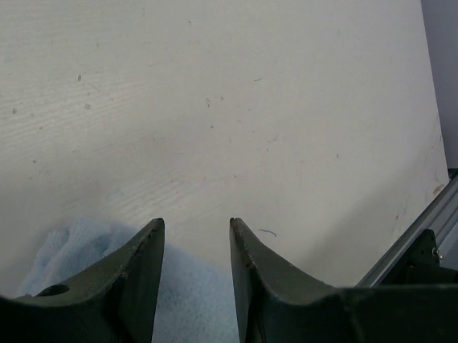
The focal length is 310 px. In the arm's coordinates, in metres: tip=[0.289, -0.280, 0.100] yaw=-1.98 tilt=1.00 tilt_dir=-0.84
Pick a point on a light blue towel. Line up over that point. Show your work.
Light blue towel: pixel (196, 316)
Spot straight below the gripper: (132, 207)
Gap right in the picture ≈ 0.045 m
Gap up in the picture ≈ -0.083 m
Picture right, in the arm's axes = (cos(yaw), sin(yaw)) = (cos(-1.98), sin(-1.98)) = (-0.398, -0.917)
Picture up, in the arm's axes = (-sin(yaw), cos(yaw)) = (0.917, -0.398)
Move = gap right × picture right + gap up × picture up = 0.045 × (-0.398, -0.917) + (-0.083) × (0.917, -0.398) = (-0.094, -0.008) m
New position = tip + move = (0.289, -0.280) + (-0.094, -0.008) = (0.195, -0.288) m
Length of the move = √((-0.094)² + (-0.008)²) = 0.094 m
Lined up already (within 0.02 m)? 0.094 ≥ 0.02, so no
